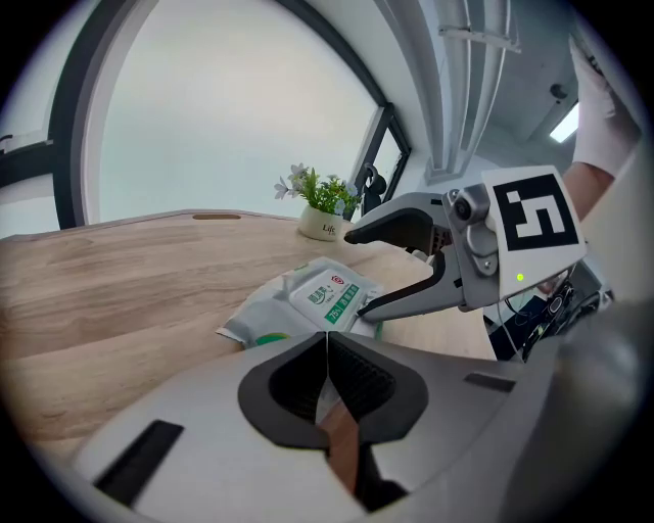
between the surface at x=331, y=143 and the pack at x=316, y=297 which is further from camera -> My answer is the surface at x=331, y=143.
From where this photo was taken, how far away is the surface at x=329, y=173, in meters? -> It's roughly 1.057 m from the lens.
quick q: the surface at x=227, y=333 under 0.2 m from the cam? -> Yes.
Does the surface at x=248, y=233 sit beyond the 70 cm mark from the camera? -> No.
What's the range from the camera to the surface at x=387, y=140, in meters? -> The surface at x=387, y=140 sits about 1.314 m away.
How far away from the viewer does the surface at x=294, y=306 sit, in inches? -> 5.2 in, roughly.
